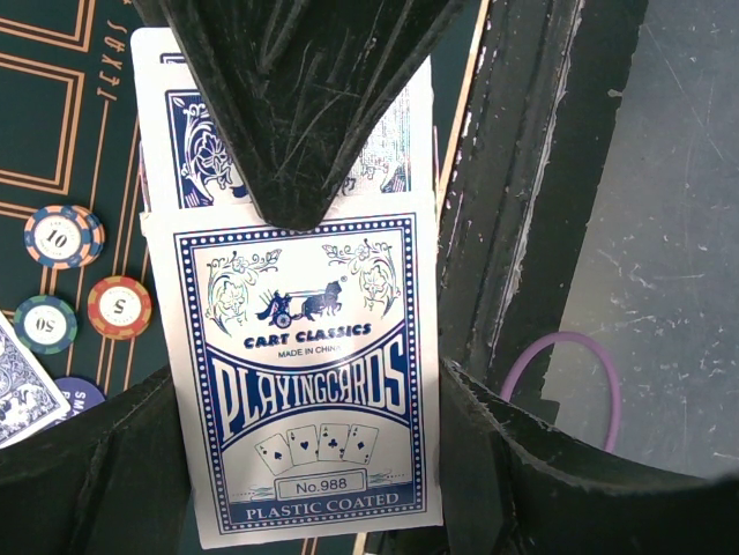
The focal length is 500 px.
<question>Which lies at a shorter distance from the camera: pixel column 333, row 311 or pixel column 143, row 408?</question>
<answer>Pixel column 333, row 311 and pixel column 143, row 408 differ in depth, and the closer of them is pixel column 143, row 408.</answer>
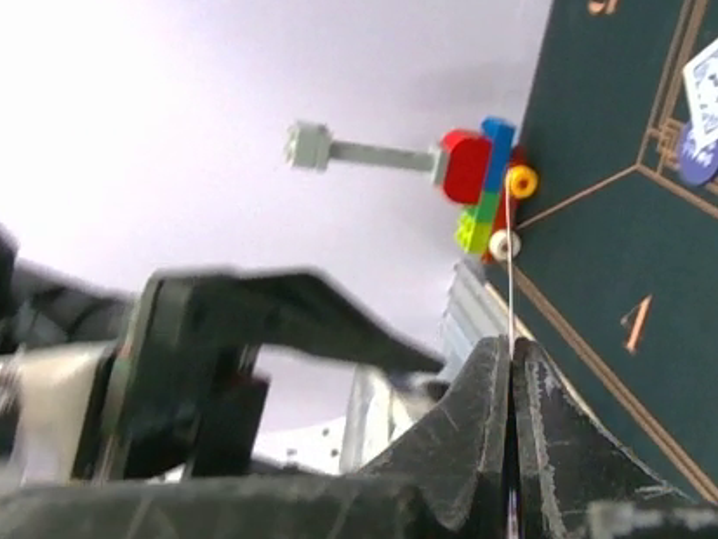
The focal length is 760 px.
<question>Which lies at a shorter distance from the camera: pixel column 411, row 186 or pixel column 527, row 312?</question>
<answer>Pixel column 411, row 186 and pixel column 527, row 312 differ in depth, and the closer of them is pixel column 527, row 312.</answer>
